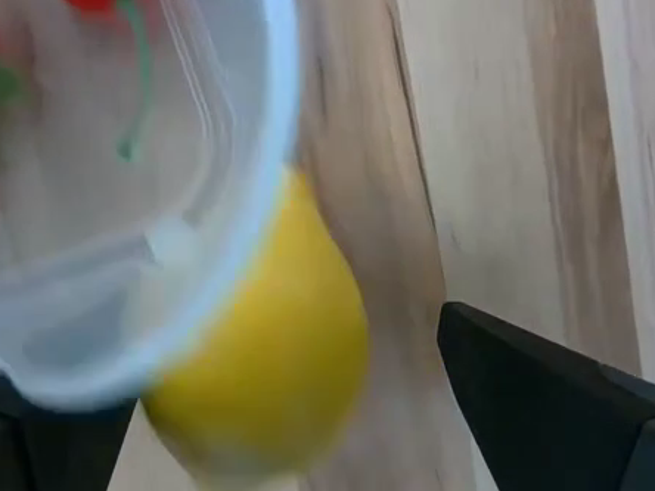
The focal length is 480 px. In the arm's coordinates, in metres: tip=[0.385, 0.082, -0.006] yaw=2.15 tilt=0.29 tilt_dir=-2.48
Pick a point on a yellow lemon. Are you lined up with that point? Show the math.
Yellow lemon: at (250, 406)
Where the gripper would land: (306, 326)
Offset right in the image ≈ -0.012 m
Offset up in the image ≈ -0.009 m
Image right, in the arm's axes = (cos(yaw), sin(yaw)) = (cos(2.15), sin(2.15)) = (-0.547, 0.837)
Image up, in the arm's axes = (-sin(yaw), cos(yaw)) = (-0.837, -0.547)
Move = offset right * image right + offset up * image up = -0.012 * (-0.547, 0.837) + (-0.009) * (-0.837, -0.547) = (0.014, -0.005) m
Goal = tip + move = (0.385, 0.082) + (0.014, -0.005) = (0.399, 0.077) m
Distance to move = sqrt(0.014^2 + (-0.005)^2) = 0.015 m
Lined up (within 0.02 m)? 0.015 < 0.02, so yes
